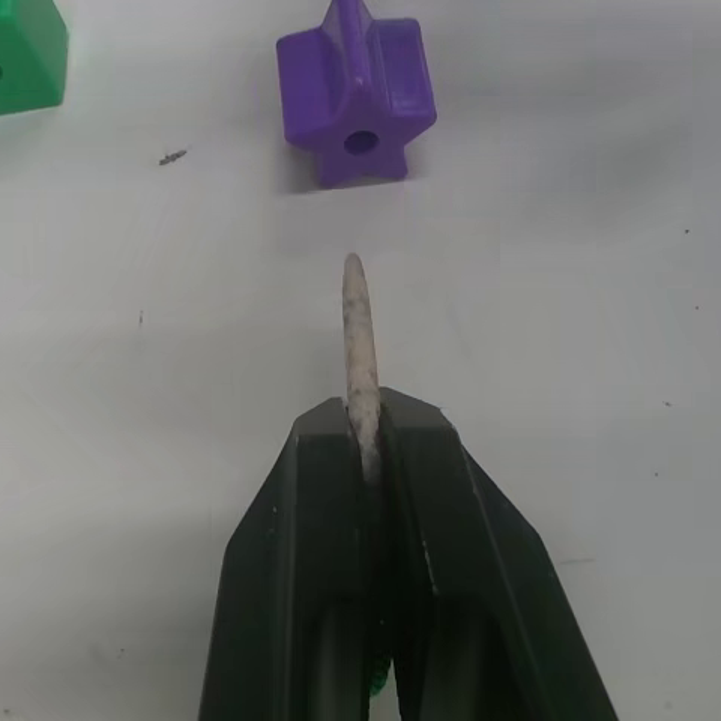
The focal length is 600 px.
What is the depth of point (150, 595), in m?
0.109
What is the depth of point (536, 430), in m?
0.114
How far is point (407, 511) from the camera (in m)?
0.067
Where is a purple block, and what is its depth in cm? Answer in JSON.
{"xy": [356, 83], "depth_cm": 11.5}
